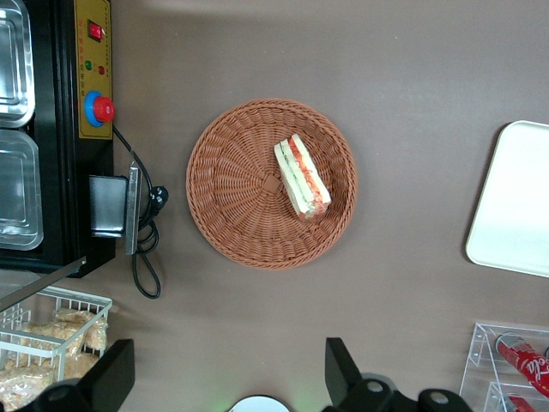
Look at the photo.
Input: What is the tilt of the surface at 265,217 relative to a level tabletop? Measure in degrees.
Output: 5°.
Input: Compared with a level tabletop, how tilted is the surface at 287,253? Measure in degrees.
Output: 42°.
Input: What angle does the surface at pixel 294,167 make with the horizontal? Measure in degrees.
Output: 42°.
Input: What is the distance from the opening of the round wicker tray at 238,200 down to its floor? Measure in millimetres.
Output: 42 millimetres.
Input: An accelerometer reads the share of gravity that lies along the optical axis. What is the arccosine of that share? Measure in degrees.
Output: 10°.
